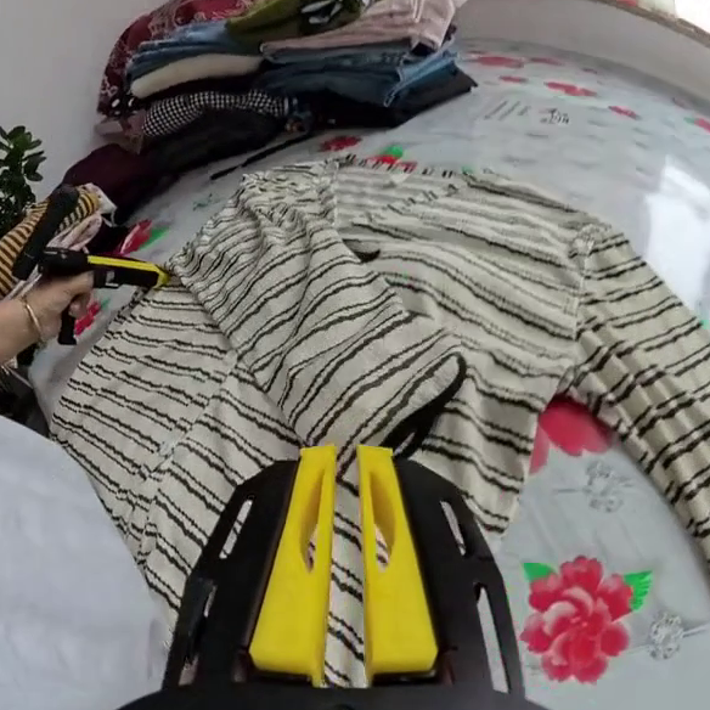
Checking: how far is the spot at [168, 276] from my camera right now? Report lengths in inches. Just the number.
22.1

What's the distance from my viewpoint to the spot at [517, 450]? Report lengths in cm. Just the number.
25.5

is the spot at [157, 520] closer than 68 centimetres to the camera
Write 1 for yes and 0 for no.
1

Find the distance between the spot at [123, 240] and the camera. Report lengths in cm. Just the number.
81.8

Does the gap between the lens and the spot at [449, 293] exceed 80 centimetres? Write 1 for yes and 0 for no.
0

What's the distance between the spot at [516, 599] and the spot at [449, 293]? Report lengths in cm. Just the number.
29.3

